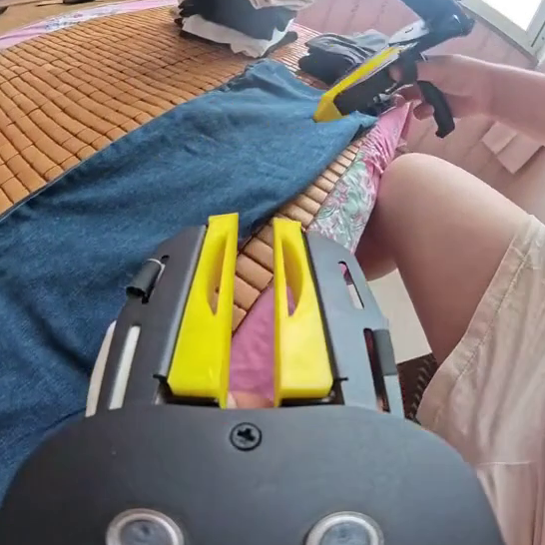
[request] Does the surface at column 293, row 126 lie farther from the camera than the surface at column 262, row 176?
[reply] yes
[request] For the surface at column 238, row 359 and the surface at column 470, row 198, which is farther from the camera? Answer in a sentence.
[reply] The surface at column 470, row 198 is further.
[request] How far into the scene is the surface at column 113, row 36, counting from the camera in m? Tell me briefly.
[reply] 0.480 m or so.
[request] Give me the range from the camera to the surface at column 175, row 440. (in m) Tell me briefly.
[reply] Estimated at 0.050 m.
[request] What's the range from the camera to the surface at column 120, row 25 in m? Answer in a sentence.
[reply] I'd estimate 0.519 m.
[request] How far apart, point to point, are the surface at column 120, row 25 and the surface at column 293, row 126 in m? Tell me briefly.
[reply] Just about 0.666 m.
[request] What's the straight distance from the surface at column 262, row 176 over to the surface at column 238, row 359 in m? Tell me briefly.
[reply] Looks like 0.214 m.
